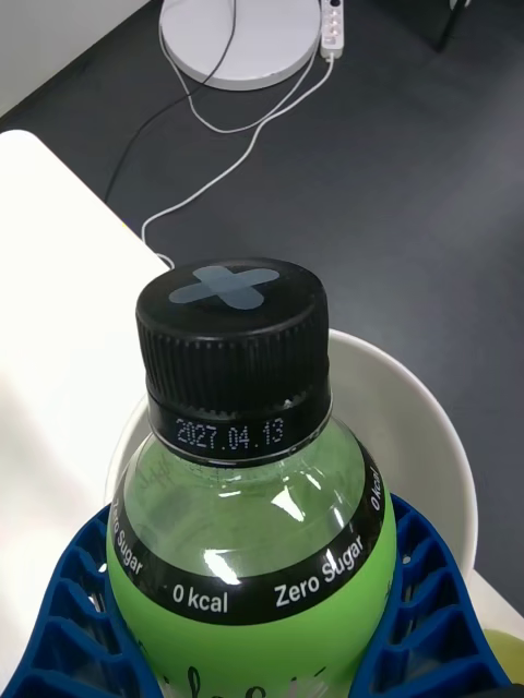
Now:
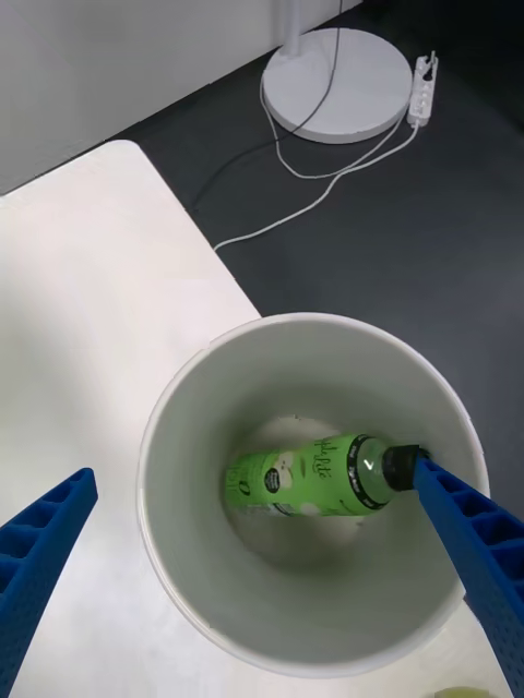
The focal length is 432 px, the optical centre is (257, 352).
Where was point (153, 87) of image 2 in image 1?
[38, 50]
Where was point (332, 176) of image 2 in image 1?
[254, 126]
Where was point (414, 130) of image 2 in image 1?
[330, 64]
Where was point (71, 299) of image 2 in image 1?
out of view
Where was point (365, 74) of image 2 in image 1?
[269, 7]
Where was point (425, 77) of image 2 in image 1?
[332, 3]
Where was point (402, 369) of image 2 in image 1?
[363, 363]
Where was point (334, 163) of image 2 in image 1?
[253, 111]
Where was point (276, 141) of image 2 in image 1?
[188, 95]
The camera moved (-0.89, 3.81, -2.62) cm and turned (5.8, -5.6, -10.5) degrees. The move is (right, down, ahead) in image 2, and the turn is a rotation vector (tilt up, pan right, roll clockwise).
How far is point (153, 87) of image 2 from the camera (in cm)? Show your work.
Match in image 1: (38, 50)
Lens distortion: too large to triangulate
Depth ≈ 160.6 cm
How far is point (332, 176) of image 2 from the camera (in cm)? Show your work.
Match in image 1: (254, 126)
Lens distortion: small
Corrected for the turn = (254, 126) rotated by (-5.8, 5.6, 10.5) degrees = (331, 184)
Disparity in y = 184 − 176 = 8 px, too small to triangulate
Depth ≈ 154.4 cm
